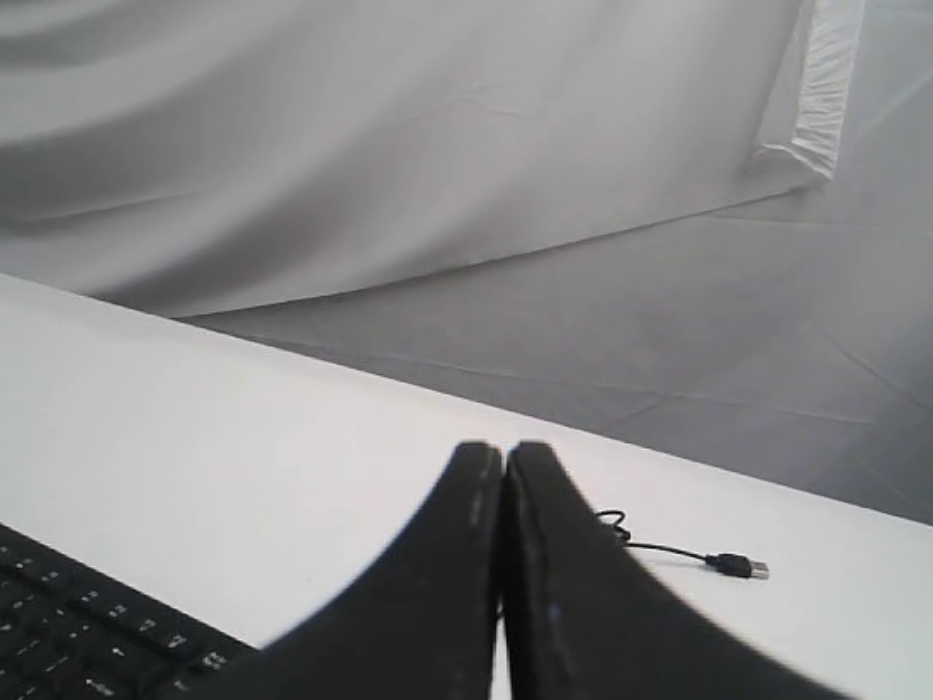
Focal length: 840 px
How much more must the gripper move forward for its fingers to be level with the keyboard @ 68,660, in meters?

0.201 m

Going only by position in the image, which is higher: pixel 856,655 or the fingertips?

the fingertips

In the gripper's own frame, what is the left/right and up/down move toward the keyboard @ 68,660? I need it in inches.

left by 7.4 in; down by 8.1 in

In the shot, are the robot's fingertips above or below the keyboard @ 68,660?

above

